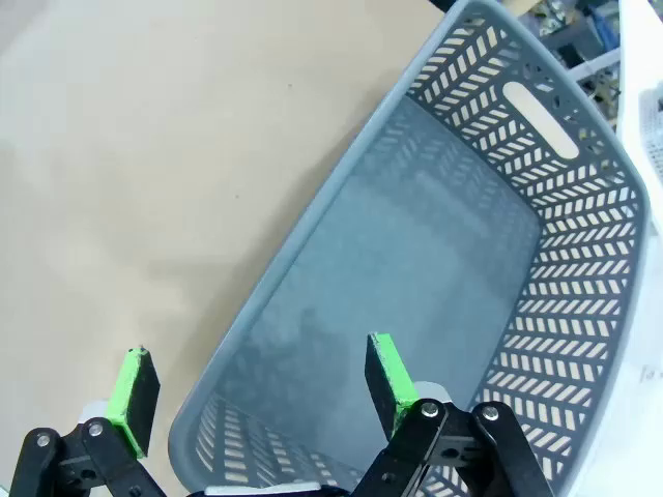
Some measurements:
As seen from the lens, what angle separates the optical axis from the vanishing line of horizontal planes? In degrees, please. 70 deg
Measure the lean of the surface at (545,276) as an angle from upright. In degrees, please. 1 deg
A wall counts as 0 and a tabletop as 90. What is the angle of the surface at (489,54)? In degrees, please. 3 deg
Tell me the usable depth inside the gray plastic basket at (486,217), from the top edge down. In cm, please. 11.8 cm
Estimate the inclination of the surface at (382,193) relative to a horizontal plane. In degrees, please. 0 deg
